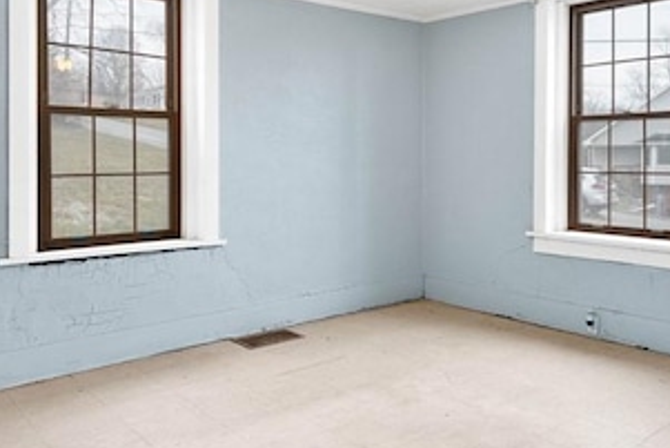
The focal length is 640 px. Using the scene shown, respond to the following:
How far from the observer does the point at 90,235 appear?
4222 mm

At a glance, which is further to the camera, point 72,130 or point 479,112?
point 479,112

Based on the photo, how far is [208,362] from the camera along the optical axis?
4.23 m

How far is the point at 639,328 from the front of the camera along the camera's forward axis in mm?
4330

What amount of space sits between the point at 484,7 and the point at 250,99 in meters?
2.06

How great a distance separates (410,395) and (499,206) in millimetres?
2080

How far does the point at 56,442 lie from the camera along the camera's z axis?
3139 mm

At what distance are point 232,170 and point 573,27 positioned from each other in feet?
9.06

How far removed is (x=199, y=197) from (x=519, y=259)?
8.17 feet

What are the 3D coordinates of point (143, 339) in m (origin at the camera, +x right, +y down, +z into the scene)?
(-1.22, 0.73, 4.33)

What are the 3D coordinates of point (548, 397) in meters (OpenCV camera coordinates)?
(1.17, 0.94, 3.54)

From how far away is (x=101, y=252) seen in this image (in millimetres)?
4102

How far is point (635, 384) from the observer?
3690mm

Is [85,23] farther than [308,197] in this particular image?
No

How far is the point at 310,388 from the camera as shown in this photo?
3.75 m

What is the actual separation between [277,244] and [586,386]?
2374mm

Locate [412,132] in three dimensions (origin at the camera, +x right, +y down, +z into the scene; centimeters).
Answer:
(71, -83, 568)

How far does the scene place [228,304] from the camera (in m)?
4.70

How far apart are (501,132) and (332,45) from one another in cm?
153

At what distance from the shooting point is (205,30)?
4391mm

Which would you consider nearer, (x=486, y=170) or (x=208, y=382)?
(x=208, y=382)
